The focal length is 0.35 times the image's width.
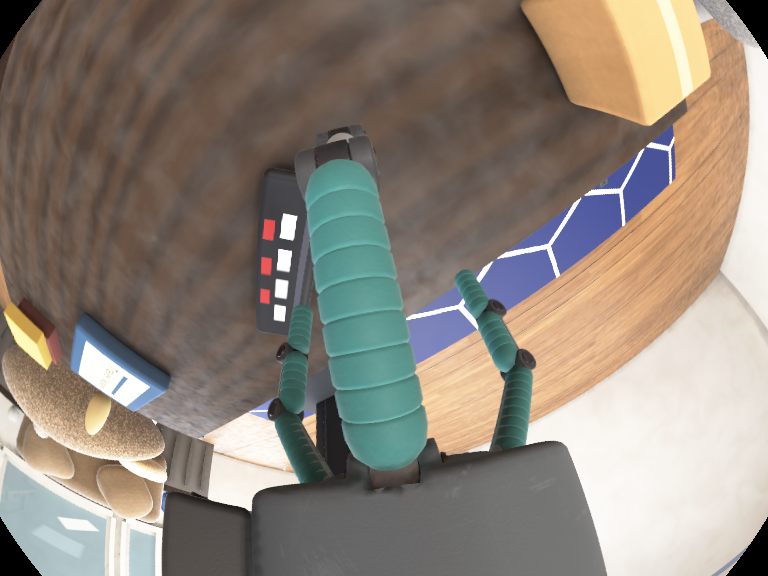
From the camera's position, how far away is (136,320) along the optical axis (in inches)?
9.94

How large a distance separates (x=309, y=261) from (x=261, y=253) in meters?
0.042

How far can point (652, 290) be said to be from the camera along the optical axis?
3.836ft

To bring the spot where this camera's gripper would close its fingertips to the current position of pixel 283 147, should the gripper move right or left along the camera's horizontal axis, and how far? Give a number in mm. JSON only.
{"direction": "left", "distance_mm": 66}

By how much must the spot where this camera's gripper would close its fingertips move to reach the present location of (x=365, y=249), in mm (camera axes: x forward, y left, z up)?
(-129, -4, -16)

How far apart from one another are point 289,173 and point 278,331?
168mm

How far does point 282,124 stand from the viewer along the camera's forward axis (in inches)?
6.15

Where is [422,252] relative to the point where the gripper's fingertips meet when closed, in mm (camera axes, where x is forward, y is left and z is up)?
(70, -43, 11)

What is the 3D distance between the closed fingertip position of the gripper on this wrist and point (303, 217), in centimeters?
6.5

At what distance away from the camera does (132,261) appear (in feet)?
0.655

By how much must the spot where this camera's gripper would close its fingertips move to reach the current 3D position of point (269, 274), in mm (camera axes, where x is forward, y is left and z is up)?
(48, 94, -10)

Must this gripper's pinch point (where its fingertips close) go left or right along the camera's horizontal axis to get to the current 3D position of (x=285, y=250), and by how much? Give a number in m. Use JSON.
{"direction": "left", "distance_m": 0.073}

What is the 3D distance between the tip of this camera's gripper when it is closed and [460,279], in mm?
65

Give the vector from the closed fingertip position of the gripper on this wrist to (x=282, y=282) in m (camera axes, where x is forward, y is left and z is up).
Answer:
(0.056, 0.084, -0.017)

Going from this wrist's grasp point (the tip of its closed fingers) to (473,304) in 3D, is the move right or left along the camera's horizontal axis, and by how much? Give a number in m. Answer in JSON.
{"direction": "right", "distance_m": 0.065}

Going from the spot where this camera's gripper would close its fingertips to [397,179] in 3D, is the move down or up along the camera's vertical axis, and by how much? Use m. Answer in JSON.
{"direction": "up", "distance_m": 0.062}

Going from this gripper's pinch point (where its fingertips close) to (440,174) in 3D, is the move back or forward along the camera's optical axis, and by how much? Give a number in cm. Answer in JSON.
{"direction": "forward", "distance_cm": 2.2}

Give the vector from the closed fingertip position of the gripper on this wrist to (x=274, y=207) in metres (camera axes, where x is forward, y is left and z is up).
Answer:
(0.009, 0.074, 0.038)

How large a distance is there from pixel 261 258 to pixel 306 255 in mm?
40

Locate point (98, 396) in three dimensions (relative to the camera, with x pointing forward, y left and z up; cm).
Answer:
(34.5, 68.9, -26.2)
